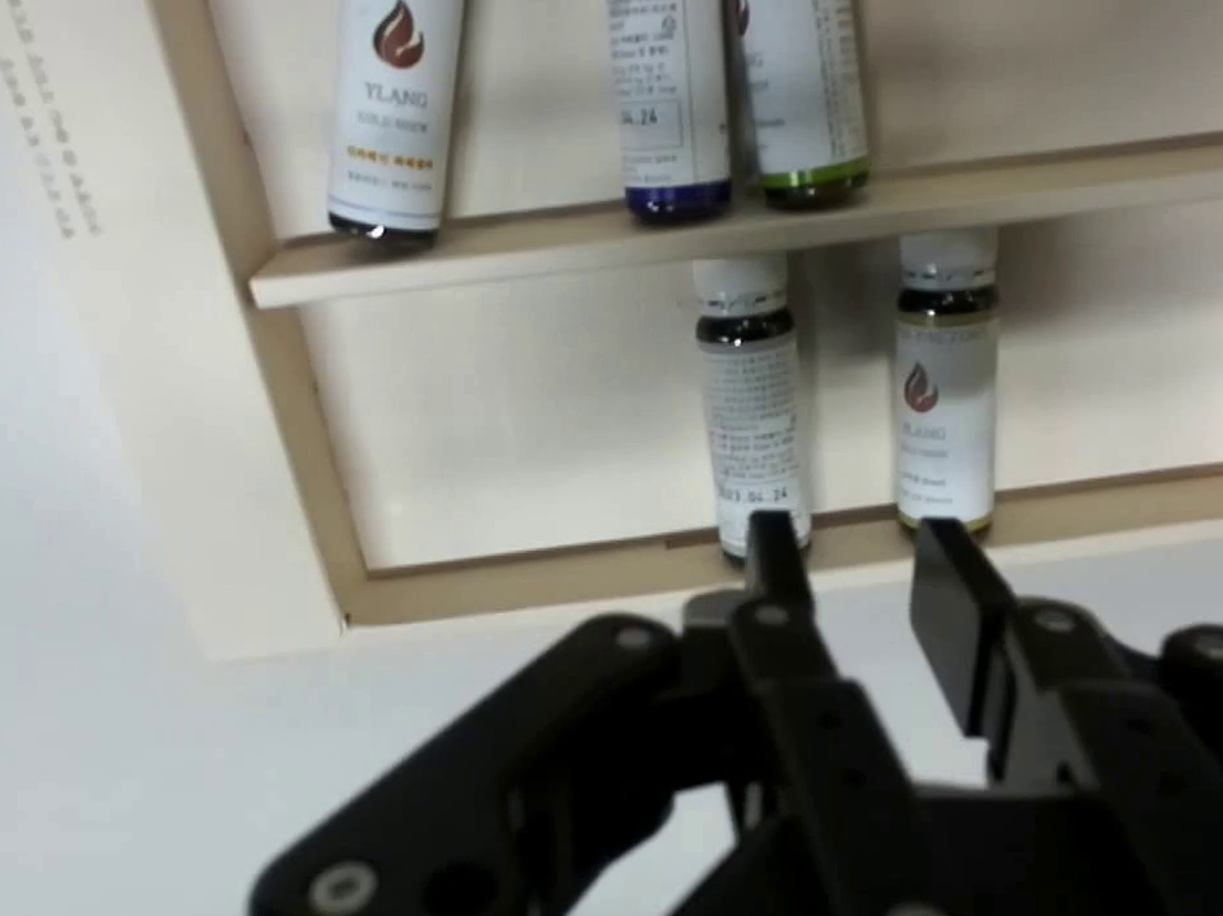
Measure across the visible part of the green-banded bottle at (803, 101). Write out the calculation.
Real size ≈ 2.5 cm
Edges: (747, 106), (865, 96)
Size in pixels = sqrt((865 - 747)^2 + (106 - 96)^2) = 118 px
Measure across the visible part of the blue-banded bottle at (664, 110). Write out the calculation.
Real size ≈ 2.3 cm
Edges: (619, 113), (728, 106)
Size in pixels = sqrt((728 - 619)^2 + (113 - 106)^2) = 109 px
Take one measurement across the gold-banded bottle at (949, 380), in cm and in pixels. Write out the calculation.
Real size ≈ 2.4 cm
Edges: (893, 380), (996, 380)
Size in pixels = 996 - 893 = 103 px
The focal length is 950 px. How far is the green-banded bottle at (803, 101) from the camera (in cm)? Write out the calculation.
Distance = focal length * real size / size in pixels = 950 * 2.5 / 118 = 20.1 cm
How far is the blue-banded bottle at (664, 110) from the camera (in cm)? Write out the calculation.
Distance = focal length * real size / size in pixels = 950 * 2.3 / 109 = 20.0 cm
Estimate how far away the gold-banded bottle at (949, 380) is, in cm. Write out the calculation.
Distance = focal length * real size / size in pixels = 950 * 2.4 / 103 = 22.1 cm
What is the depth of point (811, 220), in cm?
21.1
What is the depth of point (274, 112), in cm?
21.3
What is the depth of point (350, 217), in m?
0.205
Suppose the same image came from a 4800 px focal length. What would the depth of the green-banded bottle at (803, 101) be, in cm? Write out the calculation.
Distance = focal length * real size / size in pixels = 4800 * 2.5 / 118 = 101.7 cm
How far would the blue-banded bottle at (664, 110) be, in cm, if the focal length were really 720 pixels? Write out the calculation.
Distance = focal length * real size / size in pixels = 720 * 2.3 / 109 = 15.2 cm
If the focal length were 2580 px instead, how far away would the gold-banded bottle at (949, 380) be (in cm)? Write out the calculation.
Distance = focal length * real size / size in pixels = 2580 * 2.4 / 103 = 60.1 cm
